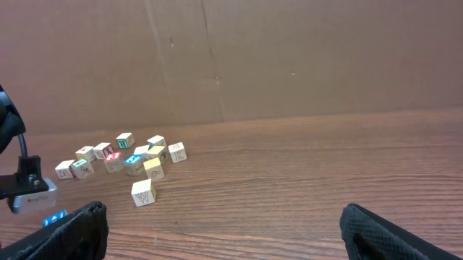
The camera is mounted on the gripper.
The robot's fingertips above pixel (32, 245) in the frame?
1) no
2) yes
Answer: 2
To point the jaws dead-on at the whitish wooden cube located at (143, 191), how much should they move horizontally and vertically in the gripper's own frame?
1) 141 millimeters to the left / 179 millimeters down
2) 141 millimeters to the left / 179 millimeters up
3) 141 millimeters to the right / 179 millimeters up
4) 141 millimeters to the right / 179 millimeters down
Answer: 1
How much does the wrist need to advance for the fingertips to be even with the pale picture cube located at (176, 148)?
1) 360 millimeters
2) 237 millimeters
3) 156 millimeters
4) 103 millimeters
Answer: 1
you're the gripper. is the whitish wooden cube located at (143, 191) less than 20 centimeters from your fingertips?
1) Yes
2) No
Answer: 2
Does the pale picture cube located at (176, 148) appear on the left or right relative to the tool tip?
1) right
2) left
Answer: 2
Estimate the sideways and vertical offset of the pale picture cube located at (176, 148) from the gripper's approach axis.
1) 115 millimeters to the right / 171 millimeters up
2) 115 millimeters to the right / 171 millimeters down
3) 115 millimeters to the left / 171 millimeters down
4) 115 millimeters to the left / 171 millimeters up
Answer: 3
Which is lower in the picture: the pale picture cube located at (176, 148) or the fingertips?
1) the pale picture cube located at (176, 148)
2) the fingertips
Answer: 2
